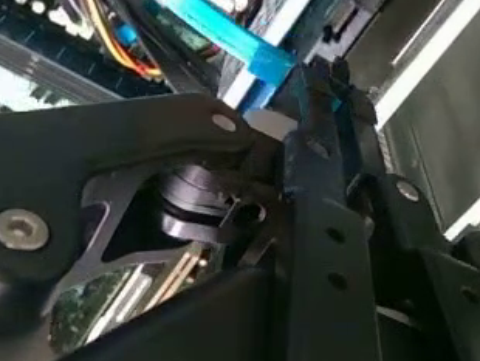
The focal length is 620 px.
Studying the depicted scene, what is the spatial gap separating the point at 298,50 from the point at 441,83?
138 millimetres

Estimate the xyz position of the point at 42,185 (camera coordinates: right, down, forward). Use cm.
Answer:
(-2.5, 0.0, 7.9)

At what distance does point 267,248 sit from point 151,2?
19.4 centimetres

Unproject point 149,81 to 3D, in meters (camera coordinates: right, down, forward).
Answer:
(-0.047, -0.052, 0.320)

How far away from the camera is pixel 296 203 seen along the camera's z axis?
9.5cm

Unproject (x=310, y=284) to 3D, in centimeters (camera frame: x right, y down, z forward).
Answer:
(0.9, 1.3, 8.0)

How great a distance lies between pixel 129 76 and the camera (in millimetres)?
316

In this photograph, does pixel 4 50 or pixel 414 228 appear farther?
pixel 4 50

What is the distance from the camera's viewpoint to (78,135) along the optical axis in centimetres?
9.0

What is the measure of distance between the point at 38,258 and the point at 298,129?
6.5cm

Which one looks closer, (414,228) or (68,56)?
(414,228)

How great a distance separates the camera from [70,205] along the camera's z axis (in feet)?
0.26

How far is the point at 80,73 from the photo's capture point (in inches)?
12.00

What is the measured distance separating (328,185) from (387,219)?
0.01 metres

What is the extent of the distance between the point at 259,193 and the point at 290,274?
3.0cm

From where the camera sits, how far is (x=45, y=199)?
78 millimetres

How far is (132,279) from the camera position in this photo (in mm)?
322

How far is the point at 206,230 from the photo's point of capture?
0.355 ft

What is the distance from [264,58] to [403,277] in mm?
84

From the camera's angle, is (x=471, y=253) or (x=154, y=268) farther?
(x=154, y=268)

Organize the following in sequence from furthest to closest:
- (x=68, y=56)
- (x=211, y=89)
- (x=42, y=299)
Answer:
(x=68, y=56)
(x=211, y=89)
(x=42, y=299)

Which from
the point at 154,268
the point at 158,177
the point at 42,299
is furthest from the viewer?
the point at 154,268

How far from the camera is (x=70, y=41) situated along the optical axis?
0.31 metres
